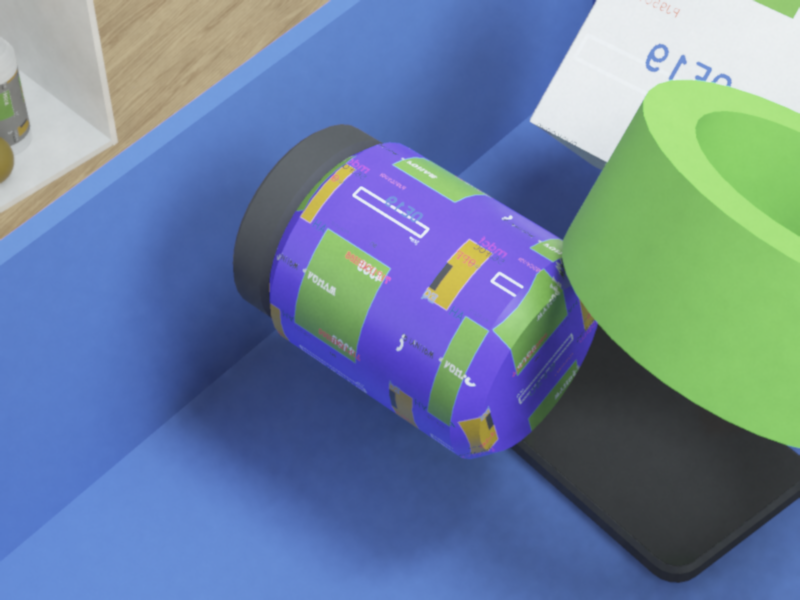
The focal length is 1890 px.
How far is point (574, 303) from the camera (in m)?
0.546
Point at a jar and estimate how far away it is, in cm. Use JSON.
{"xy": [413, 288], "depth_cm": 53.4}
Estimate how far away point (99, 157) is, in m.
2.076
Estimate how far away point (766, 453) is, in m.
0.634
